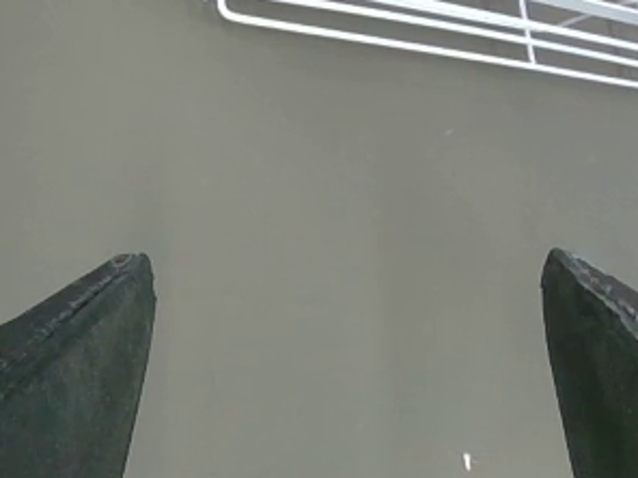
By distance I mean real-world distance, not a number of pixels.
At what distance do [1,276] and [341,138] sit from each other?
0.176 meters

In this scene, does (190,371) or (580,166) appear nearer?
(190,371)

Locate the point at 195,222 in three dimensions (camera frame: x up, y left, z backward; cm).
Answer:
(0.8, 5.5, -37.6)

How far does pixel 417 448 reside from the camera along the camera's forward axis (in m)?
0.405

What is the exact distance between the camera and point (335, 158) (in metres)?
0.419

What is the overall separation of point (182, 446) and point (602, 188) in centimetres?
29.8

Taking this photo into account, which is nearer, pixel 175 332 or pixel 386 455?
pixel 175 332

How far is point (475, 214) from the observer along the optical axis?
0.454m

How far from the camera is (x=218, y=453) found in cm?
35.9

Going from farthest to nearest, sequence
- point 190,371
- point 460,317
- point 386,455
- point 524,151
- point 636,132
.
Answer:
point 636,132, point 524,151, point 460,317, point 386,455, point 190,371

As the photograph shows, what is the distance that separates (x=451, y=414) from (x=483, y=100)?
17.7cm

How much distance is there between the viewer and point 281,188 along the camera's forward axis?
0.401 m

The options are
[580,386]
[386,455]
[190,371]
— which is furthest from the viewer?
[386,455]

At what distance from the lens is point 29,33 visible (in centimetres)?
35.8

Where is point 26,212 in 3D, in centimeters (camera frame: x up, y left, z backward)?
(1.1, 11.8, -34.3)

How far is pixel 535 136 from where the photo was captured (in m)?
0.489

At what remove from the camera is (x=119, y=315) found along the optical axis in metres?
0.131

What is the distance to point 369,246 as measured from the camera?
16.43 inches

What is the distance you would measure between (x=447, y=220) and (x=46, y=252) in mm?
205

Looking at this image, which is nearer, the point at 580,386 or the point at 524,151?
the point at 580,386

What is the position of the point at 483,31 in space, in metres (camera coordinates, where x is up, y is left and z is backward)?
(0.121, -0.096, -0.480)

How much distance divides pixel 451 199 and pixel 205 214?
140 mm

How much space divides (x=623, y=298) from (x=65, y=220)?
274 mm
